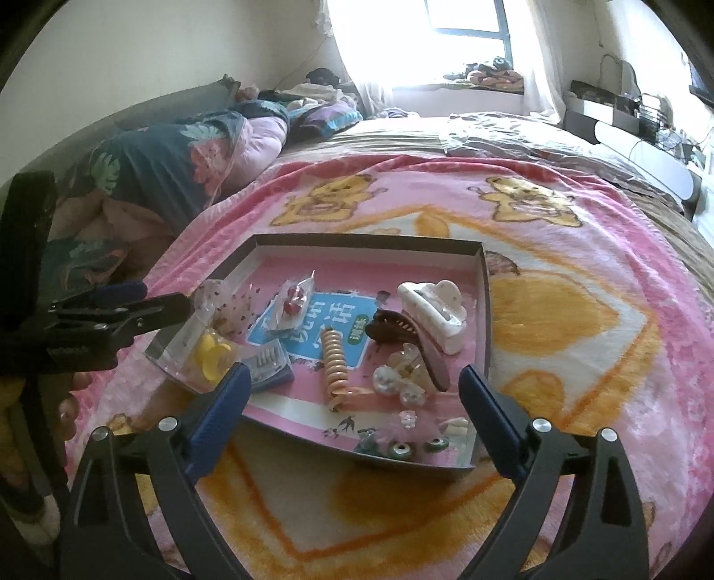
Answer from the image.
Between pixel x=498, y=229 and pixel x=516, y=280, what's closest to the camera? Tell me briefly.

Looks like pixel x=516, y=280.

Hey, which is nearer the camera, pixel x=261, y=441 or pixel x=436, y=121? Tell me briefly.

Pixel x=261, y=441, it seems.

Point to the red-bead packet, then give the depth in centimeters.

x=293, y=306, 26.0 centimetres

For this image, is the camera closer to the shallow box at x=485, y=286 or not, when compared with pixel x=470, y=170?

Yes

